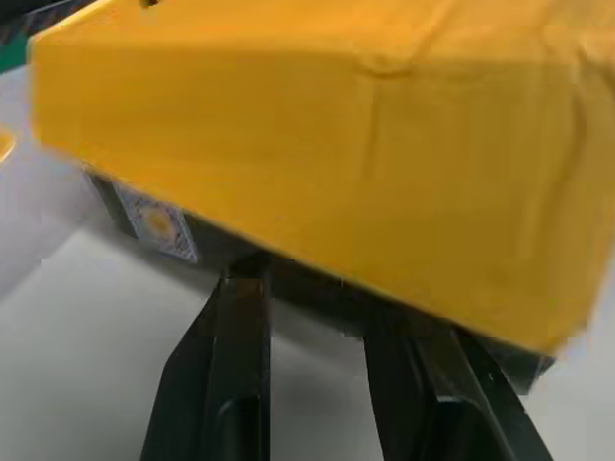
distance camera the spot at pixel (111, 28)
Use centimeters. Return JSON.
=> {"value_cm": 9.5}
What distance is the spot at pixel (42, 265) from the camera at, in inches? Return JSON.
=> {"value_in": 5.9}
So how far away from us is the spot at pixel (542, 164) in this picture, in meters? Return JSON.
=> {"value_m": 0.060}
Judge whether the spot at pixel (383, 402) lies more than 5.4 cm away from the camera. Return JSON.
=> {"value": true}
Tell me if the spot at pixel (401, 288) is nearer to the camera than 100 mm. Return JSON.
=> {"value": true}
